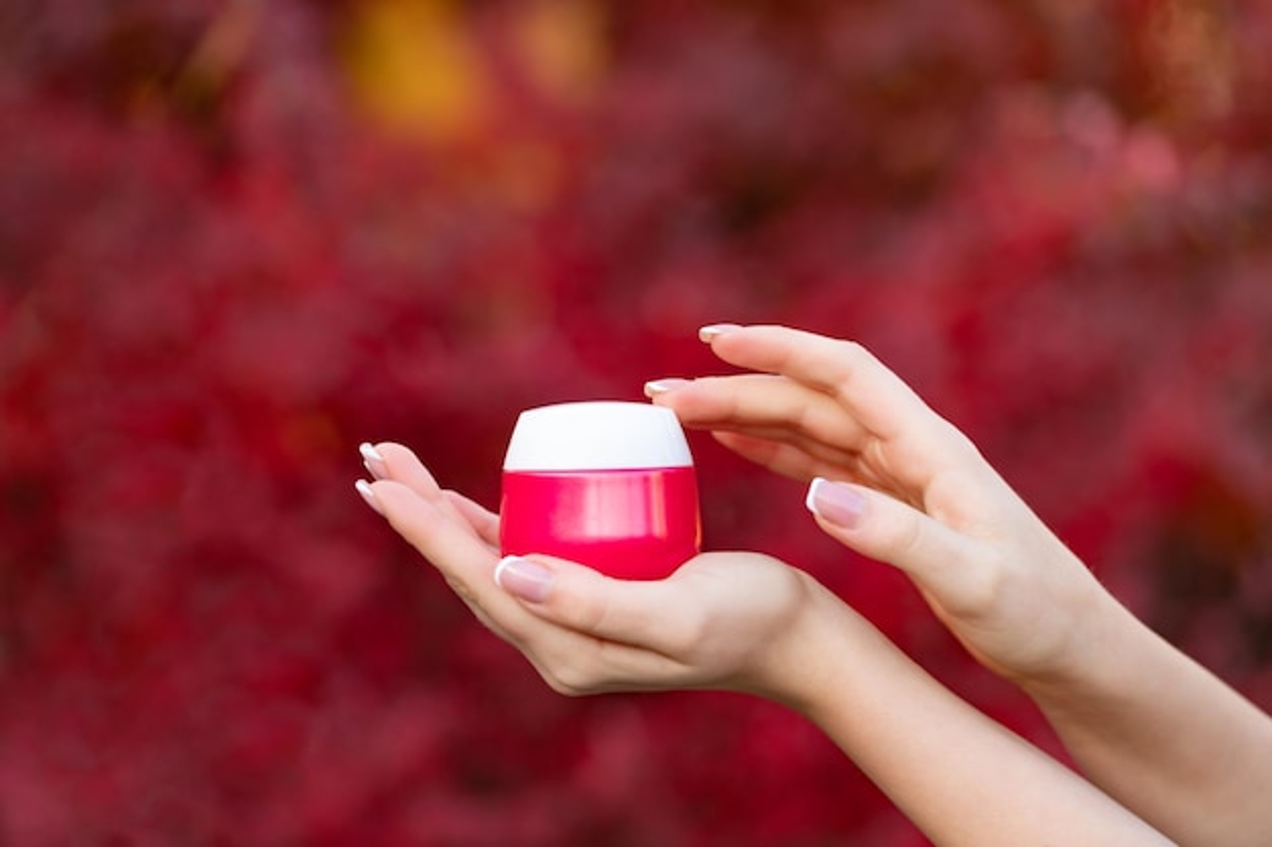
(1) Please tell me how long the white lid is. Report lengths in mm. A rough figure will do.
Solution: 59 mm
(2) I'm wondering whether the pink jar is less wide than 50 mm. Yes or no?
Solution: No
